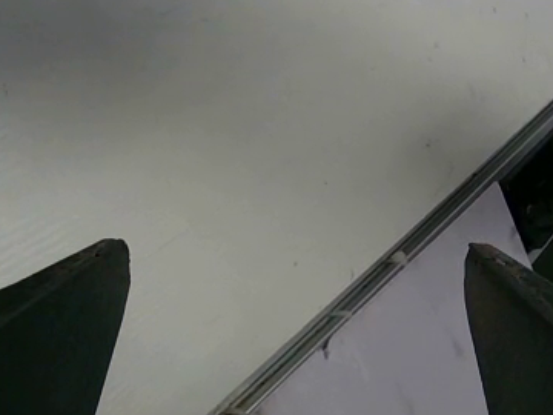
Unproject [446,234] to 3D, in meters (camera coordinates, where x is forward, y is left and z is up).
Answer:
(0.461, -0.132, -0.021)

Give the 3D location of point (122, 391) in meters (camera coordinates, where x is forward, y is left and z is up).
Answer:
(0.320, 0.079, -0.095)

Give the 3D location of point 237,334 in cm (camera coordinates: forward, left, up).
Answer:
(36.0, 2.3, -7.4)

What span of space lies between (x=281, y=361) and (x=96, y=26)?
222mm

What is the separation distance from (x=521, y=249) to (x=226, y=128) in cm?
29.3

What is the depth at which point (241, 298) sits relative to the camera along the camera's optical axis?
1.195ft

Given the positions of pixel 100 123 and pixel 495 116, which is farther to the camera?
pixel 495 116

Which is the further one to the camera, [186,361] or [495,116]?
[495,116]

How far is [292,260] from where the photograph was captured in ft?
1.270

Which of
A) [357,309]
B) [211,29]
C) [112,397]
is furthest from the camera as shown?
[357,309]

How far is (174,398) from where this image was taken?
335 mm

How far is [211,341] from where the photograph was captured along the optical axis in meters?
0.350

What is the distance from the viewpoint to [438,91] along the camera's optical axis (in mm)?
483

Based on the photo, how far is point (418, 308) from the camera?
0.436 m

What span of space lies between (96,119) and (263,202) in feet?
0.367

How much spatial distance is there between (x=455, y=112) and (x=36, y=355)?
17.46 inches

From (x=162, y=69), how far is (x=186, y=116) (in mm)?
30

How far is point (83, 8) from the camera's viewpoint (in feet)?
1.092

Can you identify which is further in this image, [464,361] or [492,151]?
[492,151]

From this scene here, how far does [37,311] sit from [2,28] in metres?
0.250

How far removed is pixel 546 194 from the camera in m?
0.534

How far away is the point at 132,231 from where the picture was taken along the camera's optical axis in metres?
0.334

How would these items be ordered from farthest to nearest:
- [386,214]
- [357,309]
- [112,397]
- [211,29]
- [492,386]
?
[386,214] > [357,309] > [211,29] > [112,397] > [492,386]
